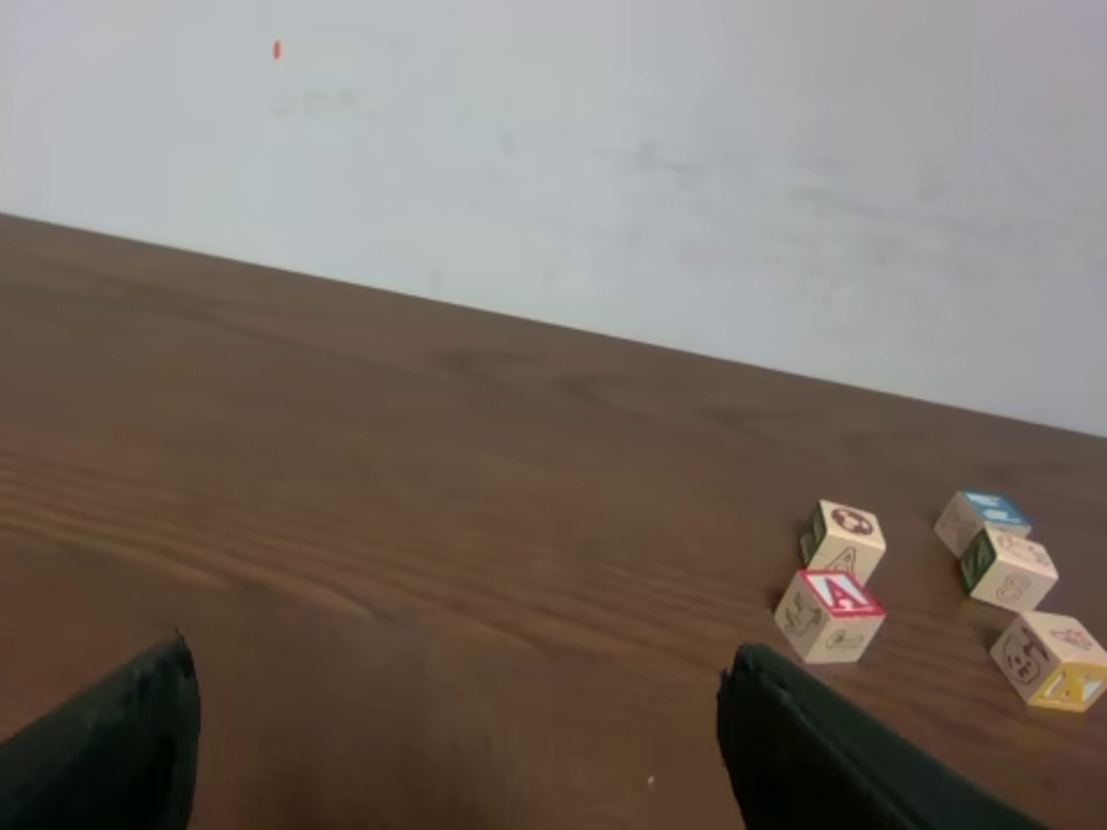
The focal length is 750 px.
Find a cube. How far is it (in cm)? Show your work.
Location: (1052, 660)
Edges: (1022, 693), (1085, 629)
Apparent size = √((1085 − 1022)² + (693 − 629)²) = 90 px
Physical size ≈ 4.1 cm
Distance = focal length × physical size ÷ apparent size = 750 × 4.1 ÷ 90 = 34.2 cm
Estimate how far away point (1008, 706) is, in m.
0.337
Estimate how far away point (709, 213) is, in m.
0.550
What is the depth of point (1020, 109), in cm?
49.5
